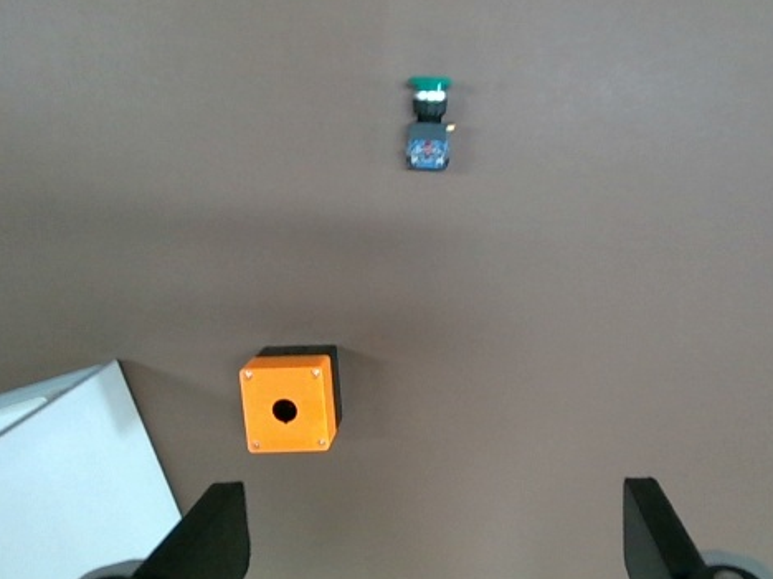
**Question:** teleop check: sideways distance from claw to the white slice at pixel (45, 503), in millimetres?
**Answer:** left: 304 millimetres

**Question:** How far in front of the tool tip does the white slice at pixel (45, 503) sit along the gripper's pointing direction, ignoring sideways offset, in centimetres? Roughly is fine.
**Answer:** 29 centimetres

